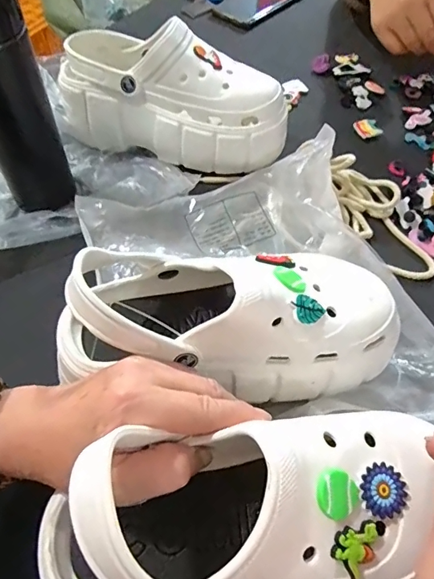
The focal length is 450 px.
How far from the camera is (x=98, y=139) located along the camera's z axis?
51.5 centimetres

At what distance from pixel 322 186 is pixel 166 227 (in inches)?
6.11

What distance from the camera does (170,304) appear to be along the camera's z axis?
352 mm

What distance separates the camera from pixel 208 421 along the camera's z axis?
0.23 m

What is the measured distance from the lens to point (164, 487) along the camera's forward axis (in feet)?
0.73

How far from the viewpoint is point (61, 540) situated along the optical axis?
23.6cm

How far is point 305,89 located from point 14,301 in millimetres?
452

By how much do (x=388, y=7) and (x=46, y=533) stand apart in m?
0.60

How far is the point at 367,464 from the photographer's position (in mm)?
234

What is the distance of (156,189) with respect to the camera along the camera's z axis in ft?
1.59

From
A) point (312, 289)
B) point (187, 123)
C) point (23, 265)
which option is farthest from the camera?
point (187, 123)

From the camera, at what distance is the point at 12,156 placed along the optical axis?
43.9 centimetres

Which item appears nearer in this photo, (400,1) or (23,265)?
(23,265)

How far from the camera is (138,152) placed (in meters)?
0.52

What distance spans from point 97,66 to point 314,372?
1.247 ft

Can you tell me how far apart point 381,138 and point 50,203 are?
0.39 meters

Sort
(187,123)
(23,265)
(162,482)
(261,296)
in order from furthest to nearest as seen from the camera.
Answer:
(187,123) > (23,265) > (261,296) > (162,482)

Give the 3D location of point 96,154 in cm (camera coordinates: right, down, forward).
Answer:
(-13.6, -15.2, 52.1)

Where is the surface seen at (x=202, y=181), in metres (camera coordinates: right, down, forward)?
(-0.015, -0.115, 0.488)

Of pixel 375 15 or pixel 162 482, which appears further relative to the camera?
pixel 375 15

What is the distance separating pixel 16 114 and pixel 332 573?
1.387 feet

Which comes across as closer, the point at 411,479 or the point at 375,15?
the point at 411,479

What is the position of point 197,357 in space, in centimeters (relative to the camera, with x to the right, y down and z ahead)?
(-1.2, 4.3, 28.5)
